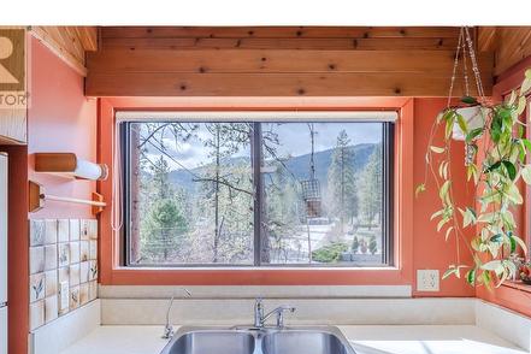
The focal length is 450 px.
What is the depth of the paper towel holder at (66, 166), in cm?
168.3
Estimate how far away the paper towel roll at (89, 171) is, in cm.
191.3
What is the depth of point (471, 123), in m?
2.002
